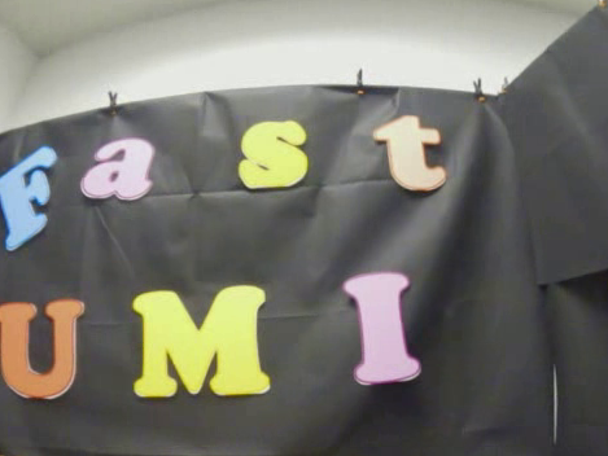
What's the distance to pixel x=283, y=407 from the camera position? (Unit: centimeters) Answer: 90.6cm
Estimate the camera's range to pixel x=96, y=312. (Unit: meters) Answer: 0.996m
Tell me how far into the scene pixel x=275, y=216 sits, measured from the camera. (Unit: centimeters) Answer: 112.9cm
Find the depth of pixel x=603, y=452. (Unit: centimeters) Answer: 61.7cm
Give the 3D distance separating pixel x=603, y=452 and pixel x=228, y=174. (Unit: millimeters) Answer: 1286mm
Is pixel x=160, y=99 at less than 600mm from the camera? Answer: No
